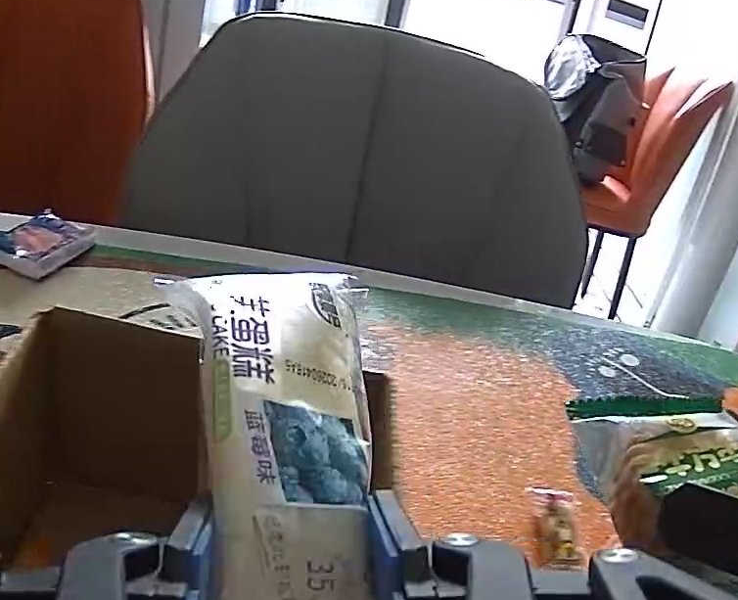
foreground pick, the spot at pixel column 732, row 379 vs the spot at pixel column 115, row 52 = The spot at pixel column 732, row 379.
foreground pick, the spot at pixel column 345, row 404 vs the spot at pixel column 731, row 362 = The spot at pixel column 345, row 404.
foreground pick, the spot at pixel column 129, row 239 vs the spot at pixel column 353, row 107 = The spot at pixel column 129, row 239.
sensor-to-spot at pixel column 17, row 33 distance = 81.4 cm.
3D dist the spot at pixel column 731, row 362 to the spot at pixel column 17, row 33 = 90.7 cm.
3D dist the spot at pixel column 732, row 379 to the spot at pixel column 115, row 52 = 76.9 cm.
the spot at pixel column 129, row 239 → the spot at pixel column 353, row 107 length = 30.8 cm.
